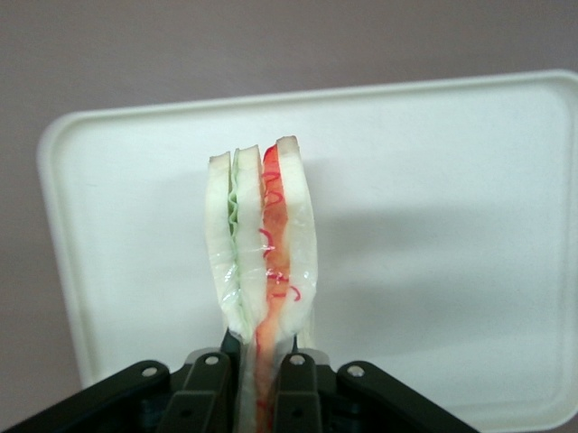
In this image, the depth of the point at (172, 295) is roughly 262 mm.
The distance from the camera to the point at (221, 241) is 138 mm.
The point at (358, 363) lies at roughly 112 mm from the camera.
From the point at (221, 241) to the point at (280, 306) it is 34 mm.
